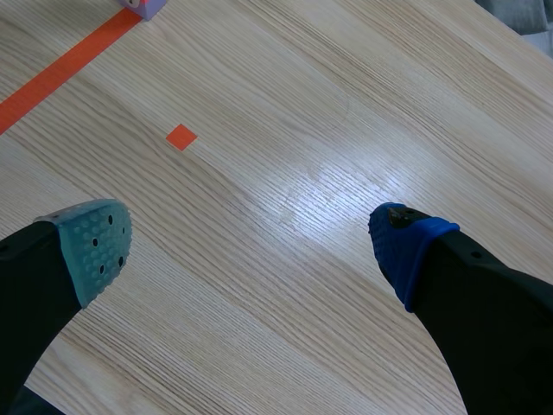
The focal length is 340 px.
[request] Please report the distance between the lens and the surface at (263, 20). Answer in a sentence.
[reply] I'd say 35.9 cm.
[request] Please report the distance between the lens and the surface at (321, 304). Answer in a sentence.
[reply] The camera is 28.8 cm from the surface at (321, 304).
[request] Estimate how far from the lens the surface at (140, 355) is. Tell me briefly.
[reply] Approximately 24.7 cm.
[request] Checking: how far is the surface at (92, 325) from my camera right now? Tell me briefly.
[reply] Looks like 24.5 cm.
[request] Is the surface at (75, 349) nearer the camera than the surface at (123, 234), or is it the reverse? Answer in a sentence.
[reply] The surface at (123, 234) is closer to the camera.
[request] How far does the surface at (355, 19) lie from the point of view of this shot? Answer in a sentence.
[reply] The camera is 38.9 cm from the surface at (355, 19).
